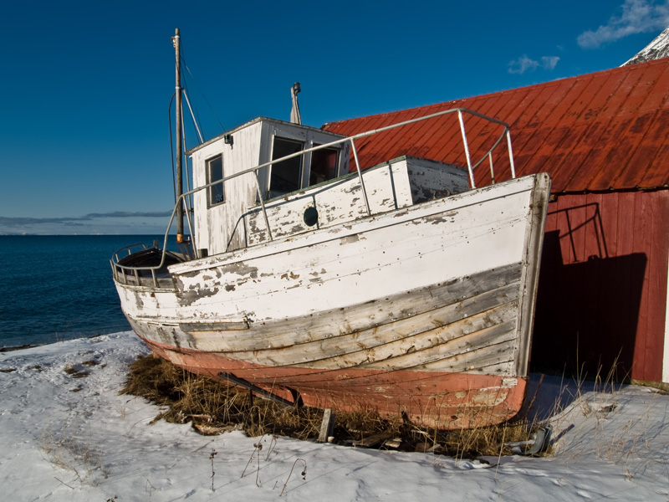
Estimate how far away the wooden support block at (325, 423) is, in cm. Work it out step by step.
Opposite edges: (330, 408), (322, 442)
Physical size: about 38.5 cm
Apparent size = sqrt((330 - 322)^2 + (442 - 408)^2) = 35 px
Focal length: about 430 px
Depth = focal length * physical size / apparent size = 430 * 38.5 / 35 = 473.0 cm
